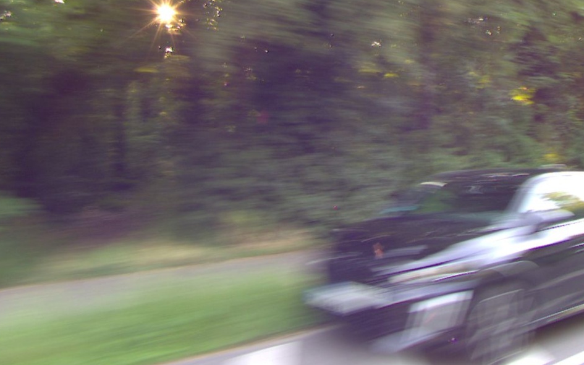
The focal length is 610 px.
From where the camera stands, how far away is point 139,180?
26756 millimetres

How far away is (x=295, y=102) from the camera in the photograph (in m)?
11.7

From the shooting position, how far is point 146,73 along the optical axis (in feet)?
63.7

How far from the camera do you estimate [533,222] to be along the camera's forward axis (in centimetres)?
507

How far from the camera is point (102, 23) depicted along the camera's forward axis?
53.5ft

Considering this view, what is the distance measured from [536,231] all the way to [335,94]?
7376 millimetres

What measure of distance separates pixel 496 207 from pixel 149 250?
5.45 meters

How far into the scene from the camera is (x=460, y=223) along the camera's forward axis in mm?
5160

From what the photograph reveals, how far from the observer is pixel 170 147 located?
13323 millimetres

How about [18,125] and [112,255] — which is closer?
[112,255]

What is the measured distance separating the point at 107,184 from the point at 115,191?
375 mm

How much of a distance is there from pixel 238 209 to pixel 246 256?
7.24 ft

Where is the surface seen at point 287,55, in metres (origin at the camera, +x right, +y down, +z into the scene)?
(-0.09, -2.23, 11.11)

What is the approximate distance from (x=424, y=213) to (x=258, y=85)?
22.7ft

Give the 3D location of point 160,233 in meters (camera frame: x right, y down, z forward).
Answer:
(-2.41, 0.90, 11.27)

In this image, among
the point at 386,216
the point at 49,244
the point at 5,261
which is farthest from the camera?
the point at 49,244

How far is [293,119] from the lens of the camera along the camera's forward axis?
1187 cm

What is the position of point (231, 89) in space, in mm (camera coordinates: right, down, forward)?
(-1304, -1928, 13160)

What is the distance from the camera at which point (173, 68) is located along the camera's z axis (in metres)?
12.7

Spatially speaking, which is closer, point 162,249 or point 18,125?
point 162,249

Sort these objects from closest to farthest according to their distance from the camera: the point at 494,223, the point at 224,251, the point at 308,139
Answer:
the point at 494,223 → the point at 224,251 → the point at 308,139

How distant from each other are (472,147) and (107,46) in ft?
34.9

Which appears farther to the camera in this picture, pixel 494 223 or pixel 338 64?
pixel 338 64
